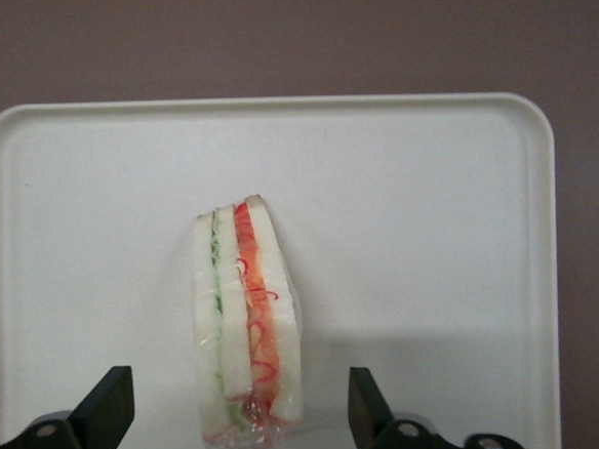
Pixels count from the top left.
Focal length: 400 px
the tray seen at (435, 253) left-right relation to gripper: right
wrist frame vert delta from the tool axis to the tray: up 31 mm
the tray forward separation from the jaw tips along the gripper's axis: 108 mm
